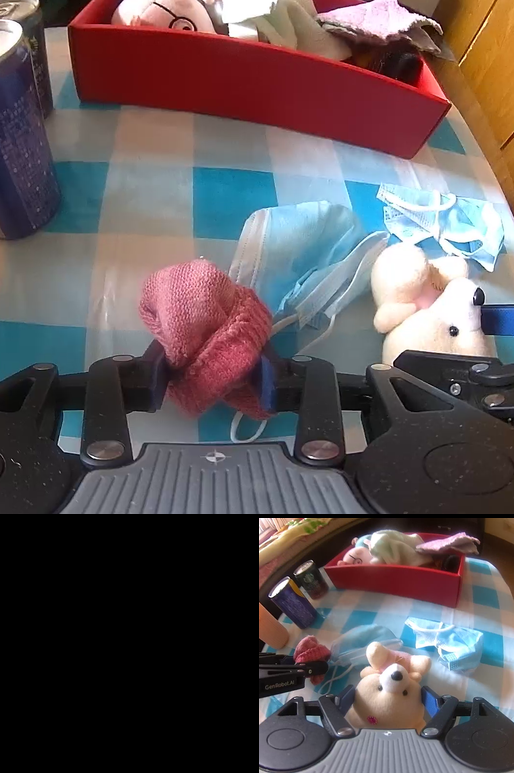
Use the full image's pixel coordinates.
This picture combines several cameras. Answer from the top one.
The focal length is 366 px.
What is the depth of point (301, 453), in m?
0.060
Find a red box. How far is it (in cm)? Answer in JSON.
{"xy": [255, 80], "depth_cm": 22.8}
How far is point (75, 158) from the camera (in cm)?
22.5
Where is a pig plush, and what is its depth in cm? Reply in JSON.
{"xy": [162, 10], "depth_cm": 21.6}
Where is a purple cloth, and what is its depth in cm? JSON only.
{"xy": [377, 22], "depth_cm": 24.6}
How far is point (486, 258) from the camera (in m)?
0.191
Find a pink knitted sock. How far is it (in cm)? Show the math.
Pixel: (209, 327)
Opposite edges: (201, 412), (207, 260)
Size in the image = √((207 − 201)² + (412 − 260)²) = 152 px
True size ≈ 5.5 cm
Distance from the camera = focal length × true size ÷ size in the image = 366 × 5.5 ÷ 152 = 13.2 cm
